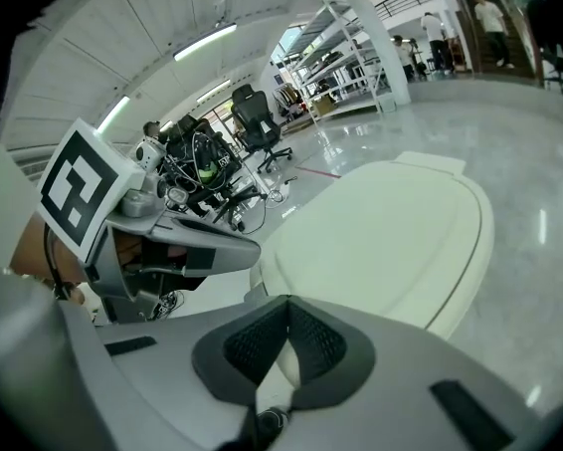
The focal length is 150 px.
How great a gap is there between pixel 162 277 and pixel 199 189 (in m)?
1.229

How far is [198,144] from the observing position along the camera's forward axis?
39.20 inches

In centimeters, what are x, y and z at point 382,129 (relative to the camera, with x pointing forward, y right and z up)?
(121.2, 104.3, 100.1)

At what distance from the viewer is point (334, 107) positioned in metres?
2.826

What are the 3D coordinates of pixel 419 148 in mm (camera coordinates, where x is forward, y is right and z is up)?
(724, 935, 526)

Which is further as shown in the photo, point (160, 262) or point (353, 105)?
point (353, 105)

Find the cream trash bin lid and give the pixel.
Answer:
[396,232]

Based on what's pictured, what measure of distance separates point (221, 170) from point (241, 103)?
1099 millimetres

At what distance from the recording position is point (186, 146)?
4.005 feet

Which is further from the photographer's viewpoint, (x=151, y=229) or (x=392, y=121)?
(x=392, y=121)

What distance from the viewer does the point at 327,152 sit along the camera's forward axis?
1480mm

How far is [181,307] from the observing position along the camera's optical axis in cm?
96.7

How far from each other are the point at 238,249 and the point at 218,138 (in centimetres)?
131.8

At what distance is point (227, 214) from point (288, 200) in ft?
2.864

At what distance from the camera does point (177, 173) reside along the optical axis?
1073 millimetres

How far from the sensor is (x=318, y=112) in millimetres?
2846

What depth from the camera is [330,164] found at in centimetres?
122.6

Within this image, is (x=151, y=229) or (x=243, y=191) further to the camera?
(x=243, y=191)
